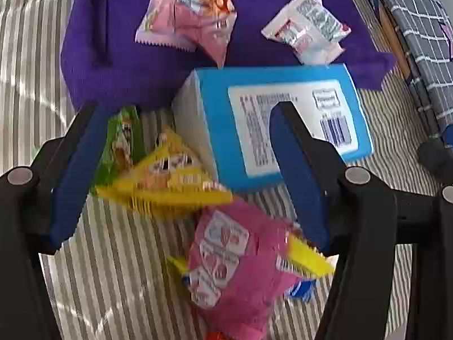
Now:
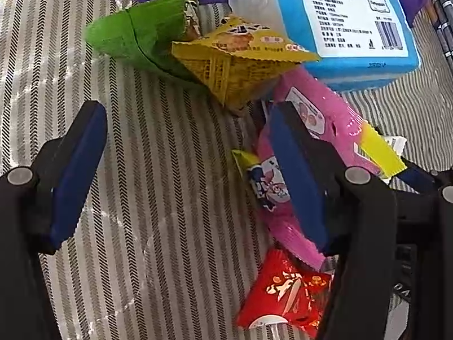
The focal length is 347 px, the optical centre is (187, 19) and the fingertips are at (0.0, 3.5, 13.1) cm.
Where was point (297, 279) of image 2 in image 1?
out of view
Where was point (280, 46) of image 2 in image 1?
[196, 186]
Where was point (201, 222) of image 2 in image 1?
[144, 311]
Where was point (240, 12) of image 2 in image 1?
[179, 124]
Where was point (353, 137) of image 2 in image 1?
[278, 250]
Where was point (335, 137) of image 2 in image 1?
[257, 254]
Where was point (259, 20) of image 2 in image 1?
[189, 145]
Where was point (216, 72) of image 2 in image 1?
[139, 208]
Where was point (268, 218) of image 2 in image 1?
[204, 312]
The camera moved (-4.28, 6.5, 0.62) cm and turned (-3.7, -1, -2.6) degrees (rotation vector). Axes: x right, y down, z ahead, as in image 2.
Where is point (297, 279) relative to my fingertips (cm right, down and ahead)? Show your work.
In image 1: out of view, so can't triangulate
Depth ≈ 15.7 cm
Right of the camera ≈ 6.6 cm
Down from the camera ≈ 15.6 cm
Offset = (right, down, depth) − fingertips = (6.6, 15.6, 15.7) − (0.0, 3.5, 13.1) = (6.6, 12.1, 2.6) cm
Between the fingers? no
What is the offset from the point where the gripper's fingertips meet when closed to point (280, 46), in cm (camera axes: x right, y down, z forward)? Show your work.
In image 1: (196, 186)
Lens distortion: too large to triangulate
Depth ≈ 17.2 cm
Right of the camera = (x − centre x) × depth ÷ focal length = (280 − 187) × 17.2 ÷ 347 = 4.6 cm
Down from the camera = (y − centre y) × depth ÷ focal length = (46 − 19) × 17.2 ÷ 347 = 1.3 cm
Offset = (right, down, depth) − fingertips = (4.6, 1.3, 17.2) − (0.0, 3.5, 13.1) = (4.6, -2.2, 4.1) cm
Between the fingers? no
